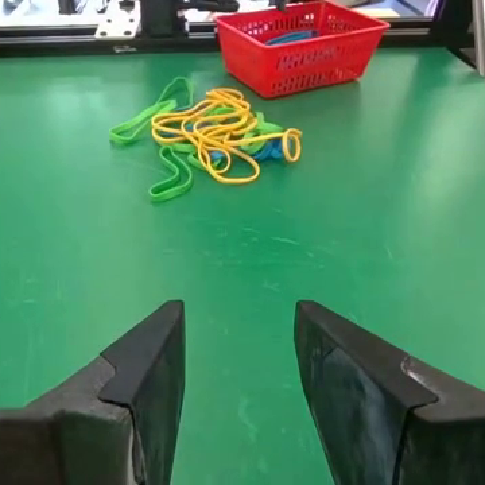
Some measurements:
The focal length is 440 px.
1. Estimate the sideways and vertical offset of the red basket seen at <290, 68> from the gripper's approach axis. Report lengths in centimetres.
right 7.8, up 7.4
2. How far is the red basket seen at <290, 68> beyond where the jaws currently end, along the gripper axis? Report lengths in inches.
14.3
